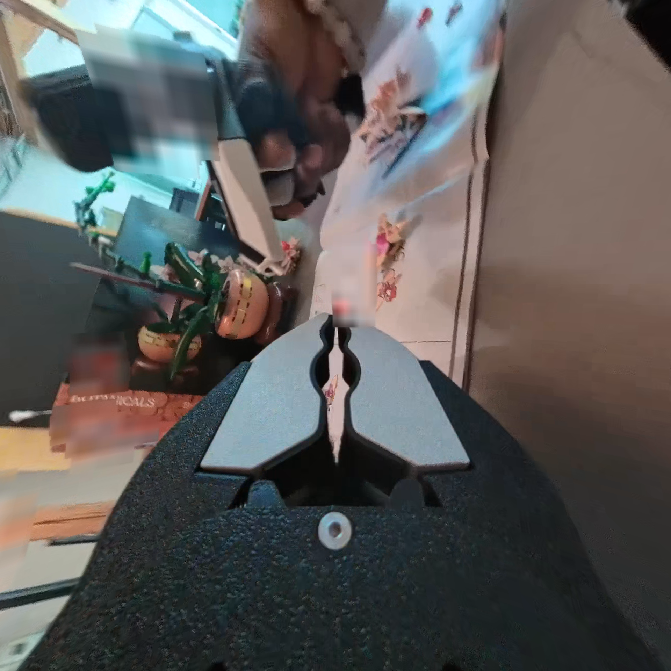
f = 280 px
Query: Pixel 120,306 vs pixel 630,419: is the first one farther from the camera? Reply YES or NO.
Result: YES.
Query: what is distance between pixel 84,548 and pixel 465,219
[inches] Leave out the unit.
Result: 134.0
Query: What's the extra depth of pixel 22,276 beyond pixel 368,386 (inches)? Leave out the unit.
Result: 11.5
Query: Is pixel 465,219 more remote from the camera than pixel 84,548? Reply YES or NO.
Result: NO.
